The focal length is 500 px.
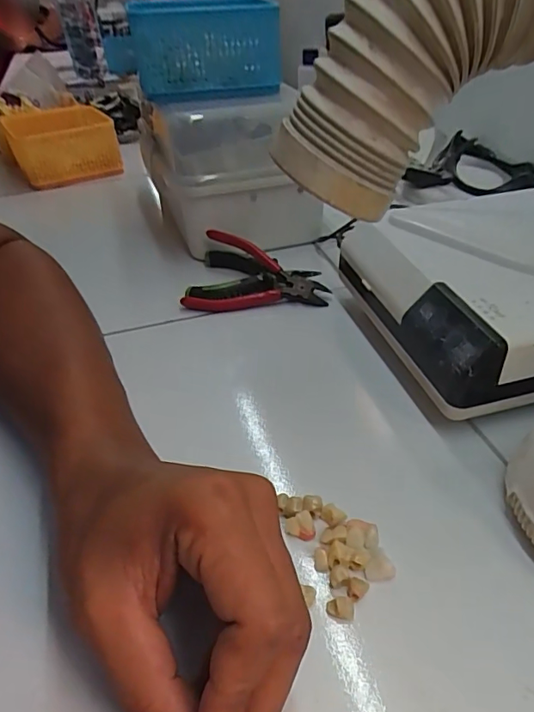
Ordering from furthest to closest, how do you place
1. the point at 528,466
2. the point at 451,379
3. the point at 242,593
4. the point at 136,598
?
the point at 451,379 > the point at 528,466 > the point at 136,598 > the point at 242,593

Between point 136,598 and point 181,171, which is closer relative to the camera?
point 136,598

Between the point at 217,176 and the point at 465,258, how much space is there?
0.759ft

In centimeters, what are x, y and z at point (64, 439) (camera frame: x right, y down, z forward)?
(-9.8, 4.2, 24.6)

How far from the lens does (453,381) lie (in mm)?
288

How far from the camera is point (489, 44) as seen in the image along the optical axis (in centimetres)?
21.8

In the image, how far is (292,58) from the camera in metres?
0.798

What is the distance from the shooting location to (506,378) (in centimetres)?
28.3

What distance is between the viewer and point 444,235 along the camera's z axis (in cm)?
37.0

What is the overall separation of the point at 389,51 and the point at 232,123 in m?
0.311

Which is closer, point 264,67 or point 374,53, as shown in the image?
point 374,53

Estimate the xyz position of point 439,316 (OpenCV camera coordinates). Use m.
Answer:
(0.108, -0.023, 0.312)

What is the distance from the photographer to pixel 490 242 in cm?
35.2

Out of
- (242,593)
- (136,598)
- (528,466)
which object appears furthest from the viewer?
(528,466)

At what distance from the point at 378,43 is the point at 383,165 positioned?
0.141 feet

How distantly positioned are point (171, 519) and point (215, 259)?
36.2cm

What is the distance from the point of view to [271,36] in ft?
1.503

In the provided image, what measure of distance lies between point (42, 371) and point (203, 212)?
0.799 ft

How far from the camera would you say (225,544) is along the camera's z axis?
164 millimetres

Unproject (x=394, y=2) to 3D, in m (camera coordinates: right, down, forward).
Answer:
(0.048, -0.128, 0.203)

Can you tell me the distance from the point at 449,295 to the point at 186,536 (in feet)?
0.752

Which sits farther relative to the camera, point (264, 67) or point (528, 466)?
point (264, 67)

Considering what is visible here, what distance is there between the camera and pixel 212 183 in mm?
474
